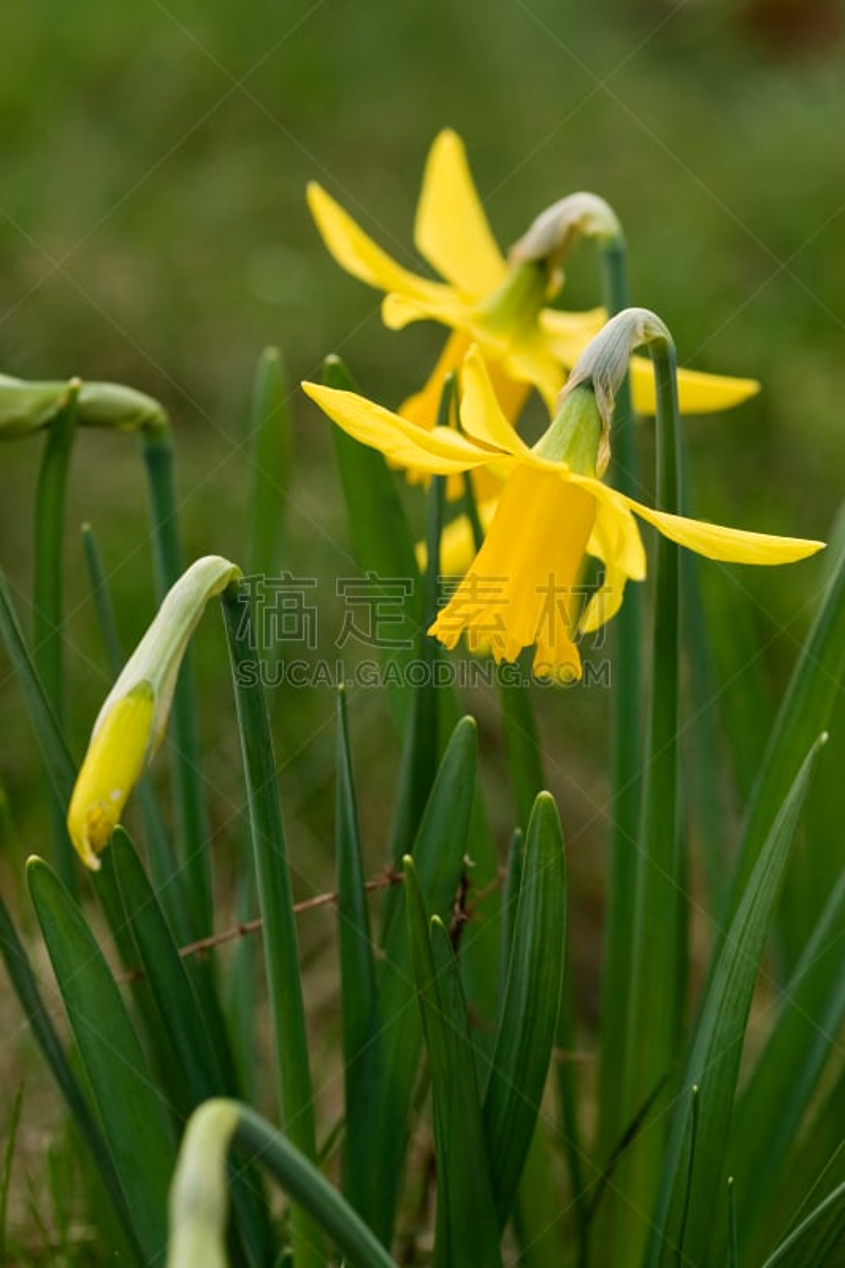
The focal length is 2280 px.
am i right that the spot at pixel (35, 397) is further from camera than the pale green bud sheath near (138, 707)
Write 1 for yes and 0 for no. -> 1
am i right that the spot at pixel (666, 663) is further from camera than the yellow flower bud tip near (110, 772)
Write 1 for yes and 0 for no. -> 1
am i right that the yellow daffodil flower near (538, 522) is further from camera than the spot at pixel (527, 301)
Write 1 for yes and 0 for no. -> 0
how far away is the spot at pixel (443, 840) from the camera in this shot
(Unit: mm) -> Around 365 millimeters.
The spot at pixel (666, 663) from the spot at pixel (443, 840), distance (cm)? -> Around 4.7 centimeters.
